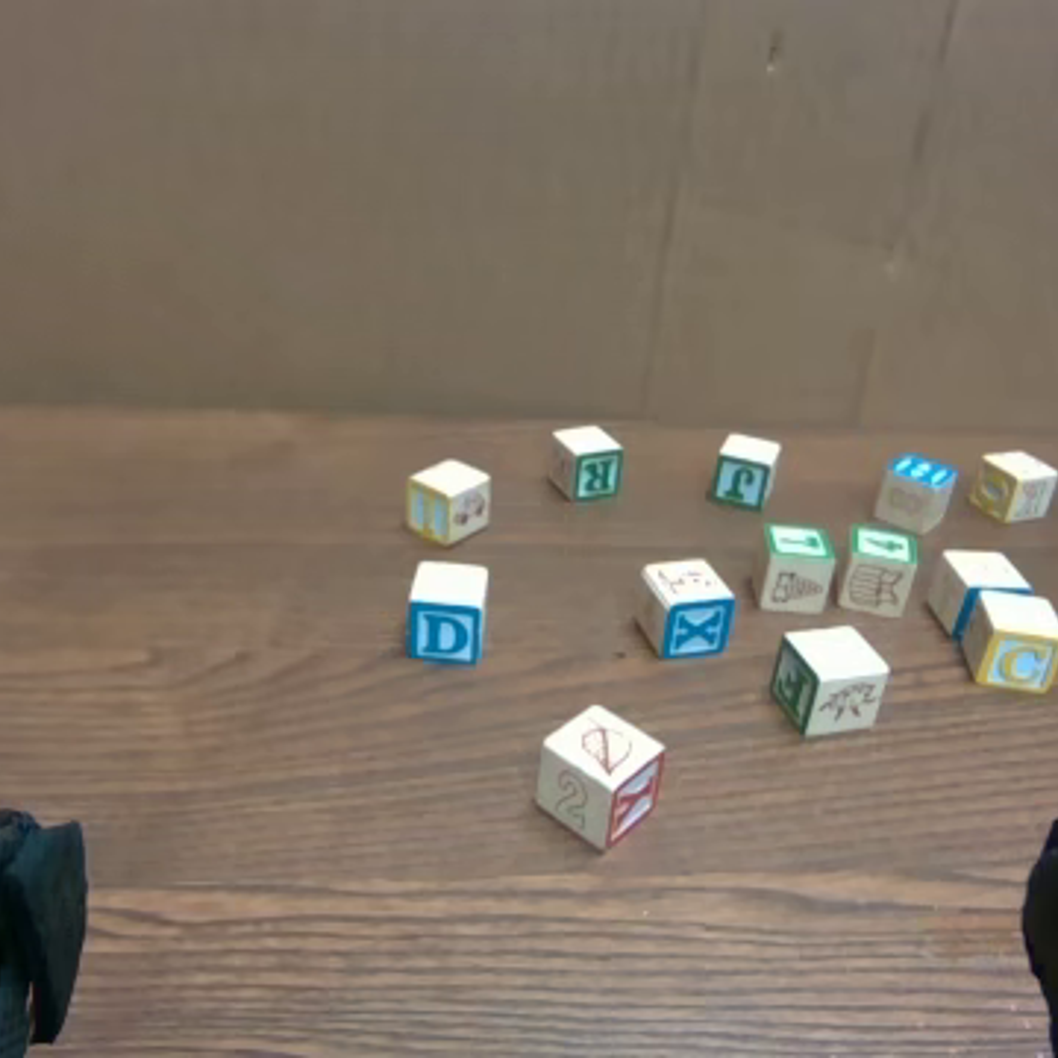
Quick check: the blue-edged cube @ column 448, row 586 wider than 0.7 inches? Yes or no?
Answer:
yes
